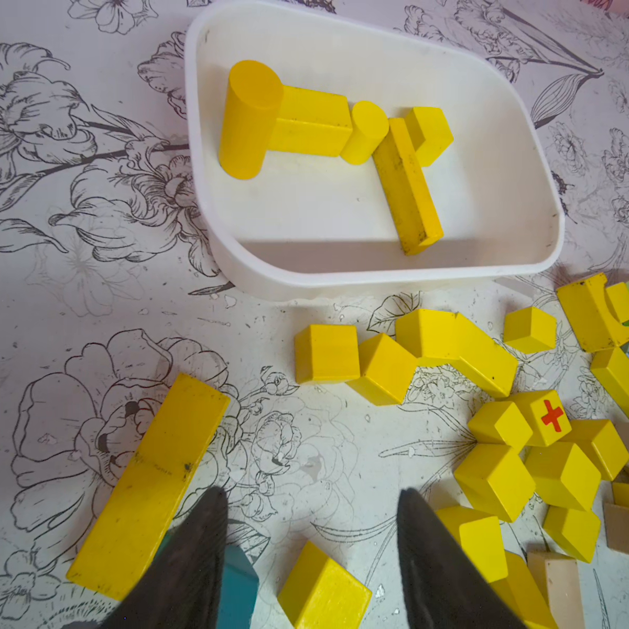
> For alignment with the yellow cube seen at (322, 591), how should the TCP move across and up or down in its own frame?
Right 0.003 m; down 0.097 m.
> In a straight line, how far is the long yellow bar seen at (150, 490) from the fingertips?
Approx. 0.107 m.
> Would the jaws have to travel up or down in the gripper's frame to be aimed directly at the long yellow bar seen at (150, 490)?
Down.
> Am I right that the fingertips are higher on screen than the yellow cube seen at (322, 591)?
Yes.
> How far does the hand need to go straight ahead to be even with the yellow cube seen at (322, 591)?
Approx. 0.029 m.
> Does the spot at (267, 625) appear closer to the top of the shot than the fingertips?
No.
